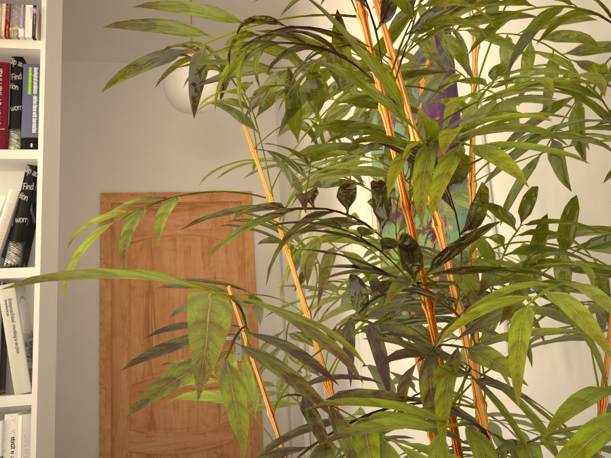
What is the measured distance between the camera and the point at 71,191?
3.69 metres

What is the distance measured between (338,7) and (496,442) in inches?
78.2

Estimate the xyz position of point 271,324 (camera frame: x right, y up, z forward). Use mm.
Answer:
(-214, -597, 3773)

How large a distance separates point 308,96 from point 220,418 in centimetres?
322

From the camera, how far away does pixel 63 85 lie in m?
3.80

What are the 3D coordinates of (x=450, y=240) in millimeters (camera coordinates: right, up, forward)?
(344, -27, 1425)

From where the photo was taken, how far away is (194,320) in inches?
12.1

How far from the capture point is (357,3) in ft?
2.00

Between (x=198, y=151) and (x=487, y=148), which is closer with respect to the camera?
(x=487, y=148)

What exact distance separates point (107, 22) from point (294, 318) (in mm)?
3445

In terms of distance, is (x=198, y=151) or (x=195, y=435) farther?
(x=198, y=151)

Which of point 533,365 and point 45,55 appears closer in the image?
point 533,365

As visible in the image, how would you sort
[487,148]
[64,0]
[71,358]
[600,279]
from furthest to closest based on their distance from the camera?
1. [71,358]
2. [64,0]
3. [600,279]
4. [487,148]

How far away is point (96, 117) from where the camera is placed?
3800mm

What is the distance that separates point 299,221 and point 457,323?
0.47ft

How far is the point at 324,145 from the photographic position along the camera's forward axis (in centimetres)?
80

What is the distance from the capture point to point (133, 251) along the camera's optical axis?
12.2ft

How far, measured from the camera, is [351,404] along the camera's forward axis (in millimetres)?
404

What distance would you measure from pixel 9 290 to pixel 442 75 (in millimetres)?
1437

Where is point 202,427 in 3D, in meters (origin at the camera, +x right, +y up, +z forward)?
(-0.61, -1.18, 3.60)

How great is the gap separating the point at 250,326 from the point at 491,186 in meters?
2.68

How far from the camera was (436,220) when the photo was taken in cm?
58

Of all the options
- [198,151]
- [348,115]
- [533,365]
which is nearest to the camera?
[533,365]
